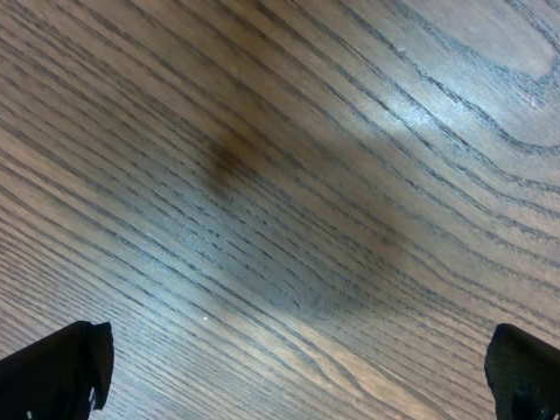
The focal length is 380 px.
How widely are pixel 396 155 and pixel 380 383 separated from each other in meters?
0.10

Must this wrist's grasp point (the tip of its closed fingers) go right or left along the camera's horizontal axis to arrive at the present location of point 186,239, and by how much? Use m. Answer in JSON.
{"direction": "left", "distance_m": 0.035}

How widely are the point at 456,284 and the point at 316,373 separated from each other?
0.221 ft

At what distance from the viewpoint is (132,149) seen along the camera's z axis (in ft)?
0.42

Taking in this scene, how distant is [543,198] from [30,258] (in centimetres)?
18.7

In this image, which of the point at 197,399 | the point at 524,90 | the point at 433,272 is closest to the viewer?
the point at 524,90

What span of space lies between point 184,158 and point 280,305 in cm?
6.6

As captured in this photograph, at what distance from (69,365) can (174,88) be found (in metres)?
0.08

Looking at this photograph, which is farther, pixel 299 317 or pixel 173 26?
pixel 299 317

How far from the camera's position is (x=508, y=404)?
3.34 inches

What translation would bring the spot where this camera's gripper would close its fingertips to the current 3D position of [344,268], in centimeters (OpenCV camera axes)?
(2.3, -1.2, 4.4)

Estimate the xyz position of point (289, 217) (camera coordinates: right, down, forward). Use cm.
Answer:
(0.3, 0.3, 13.3)

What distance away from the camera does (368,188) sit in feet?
0.42

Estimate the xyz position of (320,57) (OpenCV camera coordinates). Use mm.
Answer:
(12, -46, 114)

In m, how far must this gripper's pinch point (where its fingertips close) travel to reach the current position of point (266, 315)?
0.05

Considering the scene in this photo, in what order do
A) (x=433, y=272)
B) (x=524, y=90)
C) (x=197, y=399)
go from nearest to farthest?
(x=524, y=90) < (x=433, y=272) < (x=197, y=399)

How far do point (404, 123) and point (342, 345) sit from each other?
89 mm

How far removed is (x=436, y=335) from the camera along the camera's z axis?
0.479 feet

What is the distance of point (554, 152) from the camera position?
11.8 cm

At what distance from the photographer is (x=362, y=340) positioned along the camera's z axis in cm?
14.9

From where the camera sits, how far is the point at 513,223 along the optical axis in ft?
0.42

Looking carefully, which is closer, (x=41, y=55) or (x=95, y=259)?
(x=41, y=55)

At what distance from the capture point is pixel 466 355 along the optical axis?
0.15 m

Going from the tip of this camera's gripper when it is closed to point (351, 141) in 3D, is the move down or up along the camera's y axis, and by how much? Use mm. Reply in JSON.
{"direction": "up", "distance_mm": 56}

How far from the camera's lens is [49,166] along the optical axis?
0.13 metres

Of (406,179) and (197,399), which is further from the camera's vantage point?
(197,399)

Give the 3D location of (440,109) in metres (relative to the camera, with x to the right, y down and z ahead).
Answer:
(0.050, -0.031, 0.116)
